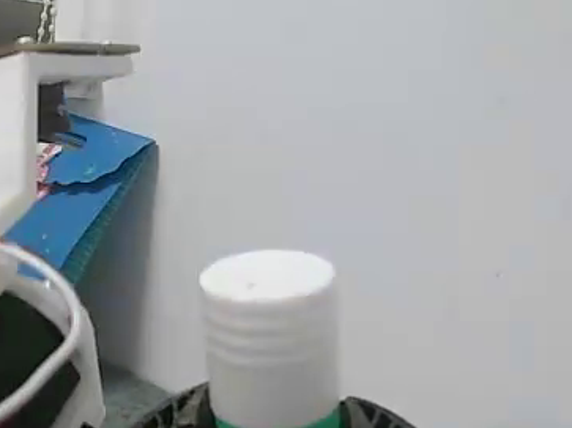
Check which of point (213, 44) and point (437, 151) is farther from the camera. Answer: Point (213, 44)
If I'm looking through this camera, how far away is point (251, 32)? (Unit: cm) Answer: About 56.1 cm
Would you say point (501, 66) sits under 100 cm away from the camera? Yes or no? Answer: Yes
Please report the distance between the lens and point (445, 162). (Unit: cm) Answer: About 47.9 cm
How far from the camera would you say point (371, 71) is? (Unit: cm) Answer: About 50.7 cm
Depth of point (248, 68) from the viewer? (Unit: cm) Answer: About 56.5 cm
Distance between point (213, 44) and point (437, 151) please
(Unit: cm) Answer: About 21.0 cm
